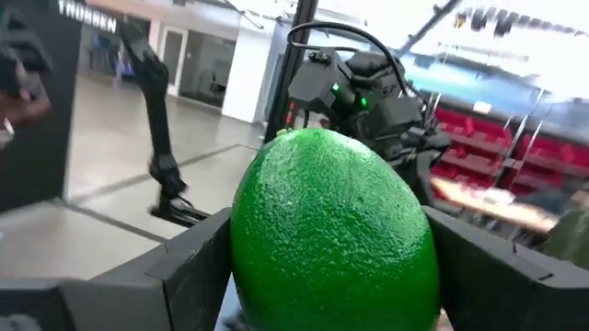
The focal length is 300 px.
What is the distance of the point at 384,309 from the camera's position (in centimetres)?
7.4

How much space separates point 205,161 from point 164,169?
122.13 inches

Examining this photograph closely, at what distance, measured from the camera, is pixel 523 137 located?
3971 mm

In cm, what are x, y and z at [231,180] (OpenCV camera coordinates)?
(-71.4, 15.4, 331.8)

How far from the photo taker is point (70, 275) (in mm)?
1551

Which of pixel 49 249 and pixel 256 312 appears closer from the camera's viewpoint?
pixel 256 312

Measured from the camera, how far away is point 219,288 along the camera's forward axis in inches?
3.45

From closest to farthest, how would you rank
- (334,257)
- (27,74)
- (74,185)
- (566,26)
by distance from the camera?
(334,257), (27,74), (74,185), (566,26)

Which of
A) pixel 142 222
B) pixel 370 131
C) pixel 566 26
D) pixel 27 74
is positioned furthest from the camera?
pixel 566 26

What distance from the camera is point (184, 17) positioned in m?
5.175

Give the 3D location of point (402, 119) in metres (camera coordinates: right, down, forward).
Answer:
(0.117, -0.052, 0.325)

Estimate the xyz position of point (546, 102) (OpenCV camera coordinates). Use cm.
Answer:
(351.9, -90.4, 413.9)

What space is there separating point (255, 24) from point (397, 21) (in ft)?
7.924

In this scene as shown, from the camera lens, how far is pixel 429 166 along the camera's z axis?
0.366m

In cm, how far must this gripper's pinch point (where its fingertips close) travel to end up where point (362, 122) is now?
28.3

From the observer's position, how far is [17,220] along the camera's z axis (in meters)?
1.844

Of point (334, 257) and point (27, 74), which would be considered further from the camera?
point (27, 74)

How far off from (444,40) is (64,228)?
16.101 feet

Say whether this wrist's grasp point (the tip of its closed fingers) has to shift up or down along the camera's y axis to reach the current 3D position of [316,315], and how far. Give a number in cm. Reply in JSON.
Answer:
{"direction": "down", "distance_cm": 1.9}

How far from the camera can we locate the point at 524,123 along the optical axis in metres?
4.008

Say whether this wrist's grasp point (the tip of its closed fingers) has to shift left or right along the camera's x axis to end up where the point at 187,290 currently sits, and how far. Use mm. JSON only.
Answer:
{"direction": "left", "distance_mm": 36}

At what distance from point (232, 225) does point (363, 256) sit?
39 millimetres

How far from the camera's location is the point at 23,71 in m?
0.420

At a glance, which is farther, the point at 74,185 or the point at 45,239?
the point at 74,185

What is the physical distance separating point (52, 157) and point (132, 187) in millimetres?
754

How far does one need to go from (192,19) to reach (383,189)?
6.010 metres

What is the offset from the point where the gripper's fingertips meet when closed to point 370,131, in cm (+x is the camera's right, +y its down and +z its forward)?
(8.0, -6.2, 25.1)
